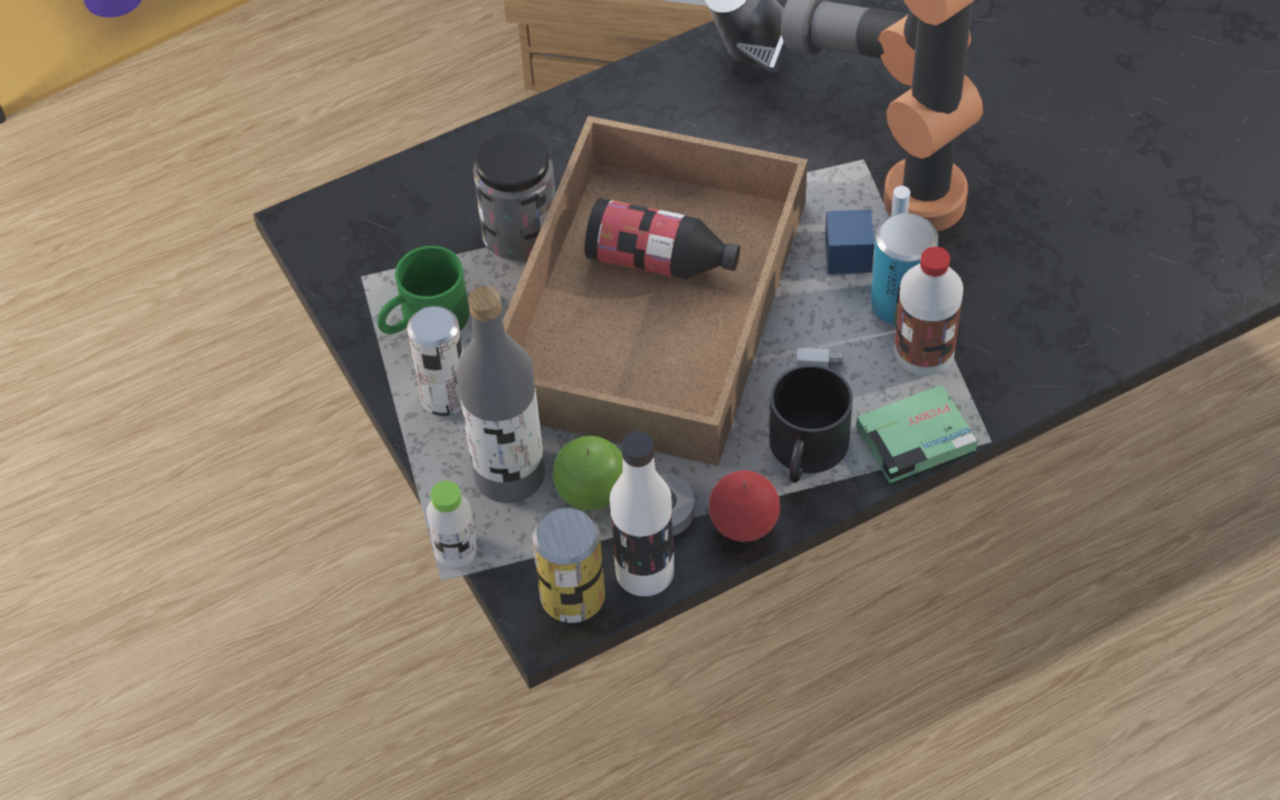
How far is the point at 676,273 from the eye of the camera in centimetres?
247.5

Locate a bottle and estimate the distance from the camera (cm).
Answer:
[641, 520], 215.9 cm

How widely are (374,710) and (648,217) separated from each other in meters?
0.883

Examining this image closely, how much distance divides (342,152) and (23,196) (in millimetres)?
510

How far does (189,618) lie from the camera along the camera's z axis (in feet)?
10.088

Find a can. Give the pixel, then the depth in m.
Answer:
(436, 359), 2.322 m

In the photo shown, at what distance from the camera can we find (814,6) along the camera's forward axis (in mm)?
2562

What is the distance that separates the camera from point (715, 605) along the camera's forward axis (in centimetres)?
306.0

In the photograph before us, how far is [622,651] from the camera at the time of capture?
3.023 metres

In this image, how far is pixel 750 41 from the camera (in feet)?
8.610

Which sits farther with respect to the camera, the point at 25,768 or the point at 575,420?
the point at 25,768

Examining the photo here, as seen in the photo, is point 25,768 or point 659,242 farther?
point 25,768

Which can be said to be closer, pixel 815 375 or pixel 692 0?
pixel 815 375

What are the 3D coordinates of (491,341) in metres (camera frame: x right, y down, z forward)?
(-0.144, -0.057, 2.151)

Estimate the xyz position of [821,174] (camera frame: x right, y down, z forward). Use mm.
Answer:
(212, -263, 2596)

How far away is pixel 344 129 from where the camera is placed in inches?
141.68

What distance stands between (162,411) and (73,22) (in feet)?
2.748

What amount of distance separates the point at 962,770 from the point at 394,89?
1489mm

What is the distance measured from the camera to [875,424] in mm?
2362
